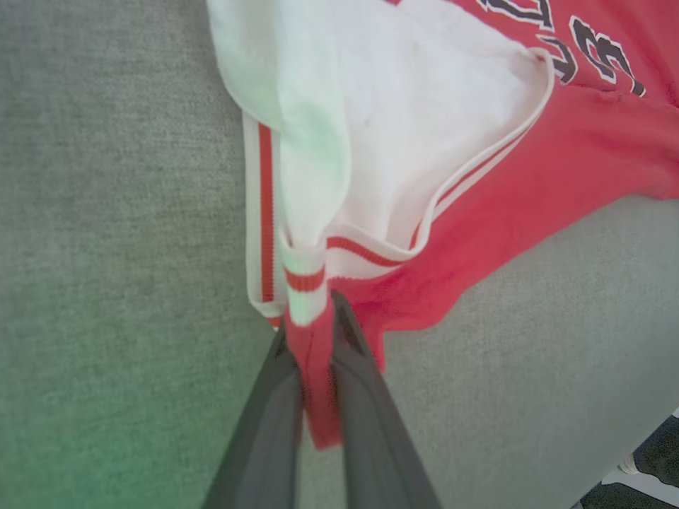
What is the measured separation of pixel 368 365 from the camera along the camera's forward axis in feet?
0.238

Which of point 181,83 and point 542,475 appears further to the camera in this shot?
point 542,475

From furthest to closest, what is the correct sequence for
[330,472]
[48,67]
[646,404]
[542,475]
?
[646,404] → [542,475] → [330,472] → [48,67]

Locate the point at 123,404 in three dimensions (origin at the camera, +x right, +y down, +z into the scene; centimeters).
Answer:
(-5.6, 3.9, 8.7)

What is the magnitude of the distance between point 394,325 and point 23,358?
0.104 metres

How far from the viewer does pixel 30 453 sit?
0.078 m

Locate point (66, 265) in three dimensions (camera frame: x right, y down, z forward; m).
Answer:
(-0.069, 0.003, 0.082)

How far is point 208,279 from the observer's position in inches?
3.80

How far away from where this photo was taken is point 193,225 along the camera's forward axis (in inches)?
3.76

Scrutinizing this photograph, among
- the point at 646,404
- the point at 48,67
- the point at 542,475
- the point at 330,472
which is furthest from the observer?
the point at 646,404

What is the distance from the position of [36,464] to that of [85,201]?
6.6 cm

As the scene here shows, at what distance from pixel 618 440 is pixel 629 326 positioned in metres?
0.066

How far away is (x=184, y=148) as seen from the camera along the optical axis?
96 millimetres

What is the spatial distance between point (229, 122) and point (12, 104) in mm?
54

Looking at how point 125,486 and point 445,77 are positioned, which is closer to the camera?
point 125,486

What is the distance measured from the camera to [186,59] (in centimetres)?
9.8

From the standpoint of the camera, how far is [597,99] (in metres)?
0.189

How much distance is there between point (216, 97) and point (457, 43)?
3.95 inches

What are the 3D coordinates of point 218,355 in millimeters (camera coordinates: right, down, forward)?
(-34, 29, 98)

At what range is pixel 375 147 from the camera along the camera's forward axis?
11.5 centimetres

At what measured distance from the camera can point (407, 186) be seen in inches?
4.86

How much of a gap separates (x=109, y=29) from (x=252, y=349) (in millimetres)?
100

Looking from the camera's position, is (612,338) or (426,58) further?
(612,338)
